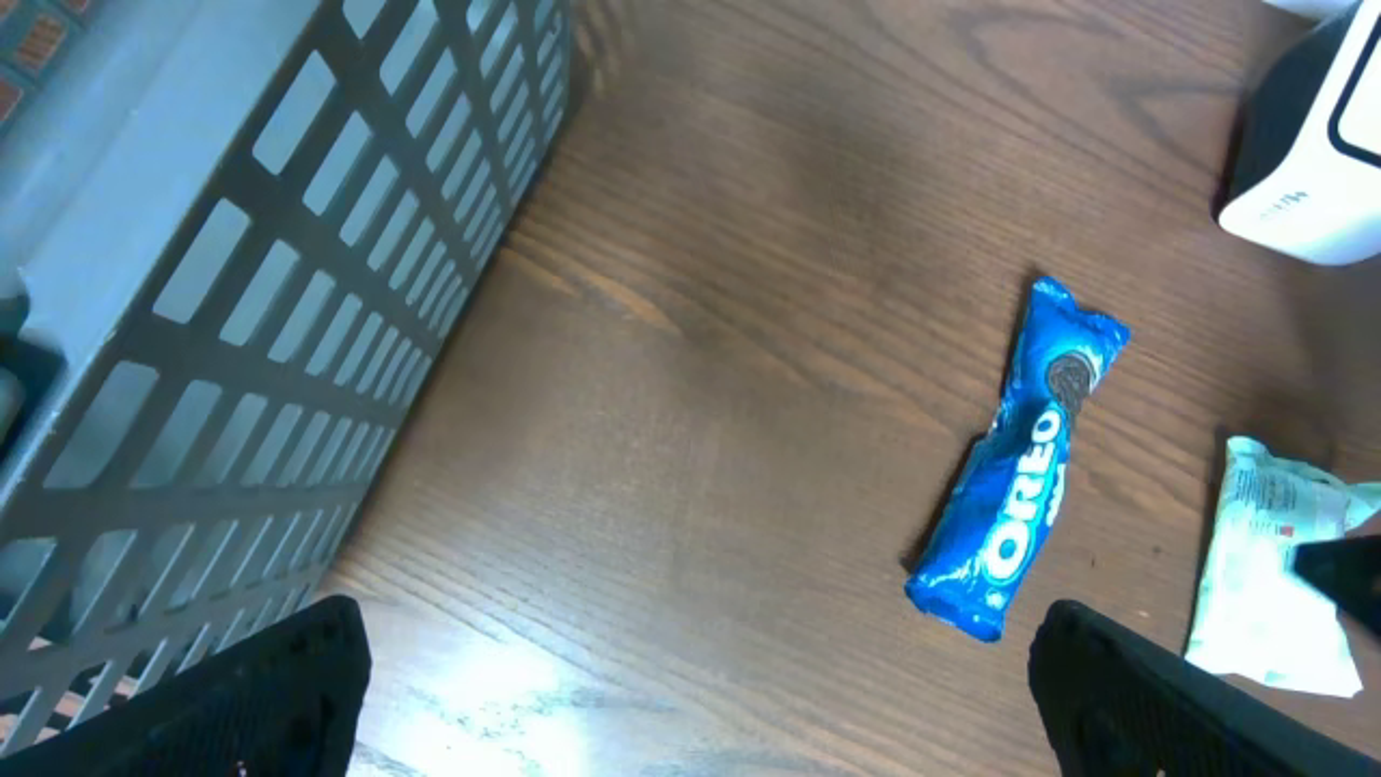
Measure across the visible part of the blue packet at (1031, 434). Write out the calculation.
Real span ≈ 18.0 cm
Edges: (951, 622), (1084, 310)
Apparent span = sqrt((1084 - 951)^2 + (622 - 310)^2) = 339 px
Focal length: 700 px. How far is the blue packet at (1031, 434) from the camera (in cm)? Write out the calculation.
Depth = focal length * real span / apparent span = 700 * 18.0 / 339 = 37.2 cm
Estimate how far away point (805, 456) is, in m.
0.378
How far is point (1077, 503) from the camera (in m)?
0.390
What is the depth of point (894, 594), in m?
0.372
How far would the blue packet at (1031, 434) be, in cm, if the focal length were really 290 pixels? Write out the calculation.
Depth = focal length * real span / apparent span = 290 * 18.0 / 339 = 15.4 cm
